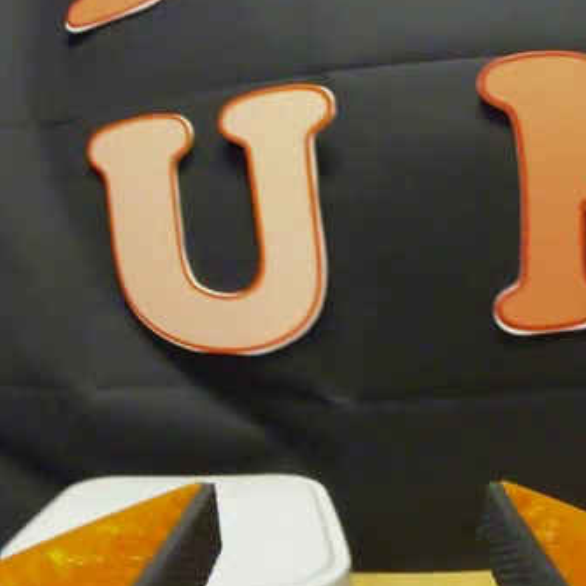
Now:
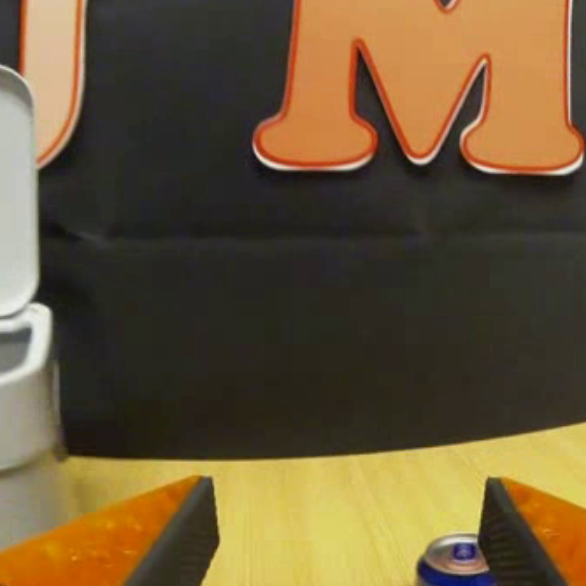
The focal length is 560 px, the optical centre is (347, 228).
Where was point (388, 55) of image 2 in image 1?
out of view
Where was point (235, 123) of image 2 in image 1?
[475, 293]
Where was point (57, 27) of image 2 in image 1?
[291, 211]
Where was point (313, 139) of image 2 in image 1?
[551, 303]
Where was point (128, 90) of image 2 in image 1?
[372, 264]
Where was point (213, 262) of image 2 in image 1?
[465, 417]
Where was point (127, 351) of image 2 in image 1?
[381, 495]
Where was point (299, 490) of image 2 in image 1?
out of view
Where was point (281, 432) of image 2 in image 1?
hidden
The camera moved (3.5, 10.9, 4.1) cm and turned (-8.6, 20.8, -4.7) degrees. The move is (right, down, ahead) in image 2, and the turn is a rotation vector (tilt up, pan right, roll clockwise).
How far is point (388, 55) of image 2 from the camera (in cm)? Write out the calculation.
Match in image 1: out of view, so can't triangulate
Depth: about 55.1 cm
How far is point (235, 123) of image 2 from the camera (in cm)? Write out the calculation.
Match in image 1: (475, 293)
Lens distortion: too large to triangulate
Depth: about 55.3 cm
